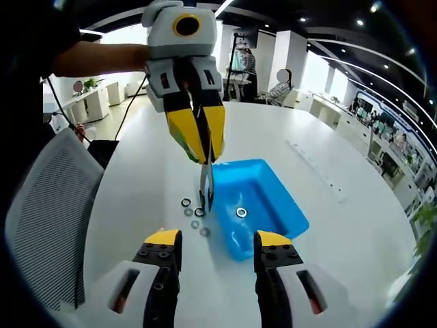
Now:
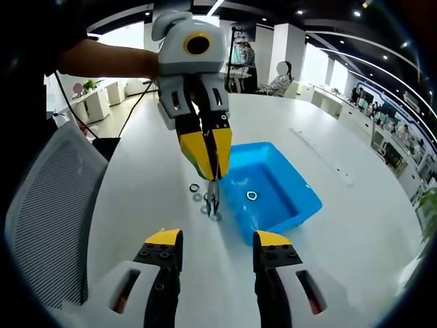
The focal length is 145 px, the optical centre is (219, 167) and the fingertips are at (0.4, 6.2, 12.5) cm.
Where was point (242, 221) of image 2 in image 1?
[231, 238]
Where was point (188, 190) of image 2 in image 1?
[180, 205]
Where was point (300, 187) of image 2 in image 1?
[289, 206]
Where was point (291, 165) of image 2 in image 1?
[281, 183]
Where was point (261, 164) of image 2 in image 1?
[253, 180]
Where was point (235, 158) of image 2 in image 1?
[228, 174]
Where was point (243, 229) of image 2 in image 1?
[231, 247]
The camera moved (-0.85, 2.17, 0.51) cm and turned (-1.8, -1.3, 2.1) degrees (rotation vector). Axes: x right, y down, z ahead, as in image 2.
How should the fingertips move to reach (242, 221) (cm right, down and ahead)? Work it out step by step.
Match in image 1: (231, 238)
Lens distortion: too large to triangulate
Estimated depth ≈ 17.9 cm
Right of the camera ≈ 3.0 cm
Down from the camera ≈ 7.1 cm
From the fingertips = (right, down, depth) - fingertips = (3.0, 7.1, 17.9) - (0.4, 6.2, 12.5) = (2.6, 0.9, 5.4) cm
If I closed now, would that point be between the fingertips? no
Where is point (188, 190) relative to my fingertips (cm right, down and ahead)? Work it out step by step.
Match in image 1: (180, 205)
Lens distortion: too large to triangulate
Estimated depth ≈ 24.5 cm
Right of the camera ≈ -5.5 cm
Down from the camera ≈ 4.1 cm
From the fingertips = (right, down, depth) - fingertips = (-5.5, 4.1, 24.5) - (0.4, 6.2, 12.5) = (-5.9, -2.1, 12.0) cm
If I closed now, would that point be between the fingertips? no
